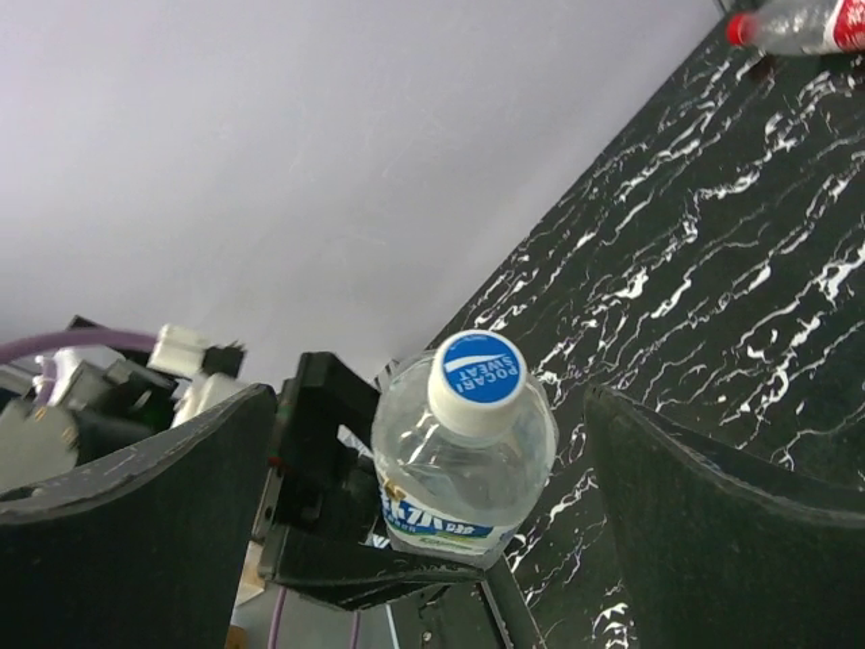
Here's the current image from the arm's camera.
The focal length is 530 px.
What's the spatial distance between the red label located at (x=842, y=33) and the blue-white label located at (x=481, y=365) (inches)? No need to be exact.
23 inches
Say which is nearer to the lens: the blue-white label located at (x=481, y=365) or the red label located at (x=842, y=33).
the blue-white label
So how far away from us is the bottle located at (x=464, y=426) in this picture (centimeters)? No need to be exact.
16 centimeters
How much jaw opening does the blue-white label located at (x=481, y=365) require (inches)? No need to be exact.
1 inch
